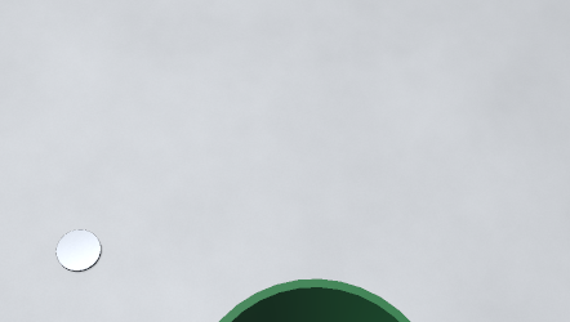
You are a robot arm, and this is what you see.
nearer item, pixel (286, 1) vs pixel (89, 233): Pixel (89, 233).
viewer distance to the coin seen at (79, 250): 34.6 centimetres.
measured distance the coin seen at (79, 250) to pixel (89, 233): 0.9 centimetres.
estimated depth of pixel (178, 215): 35.9 centimetres.
pixel (332, 236) depth estimate: 36.1 centimetres.
distance camera to pixel (552, 193): 38.0 centimetres.
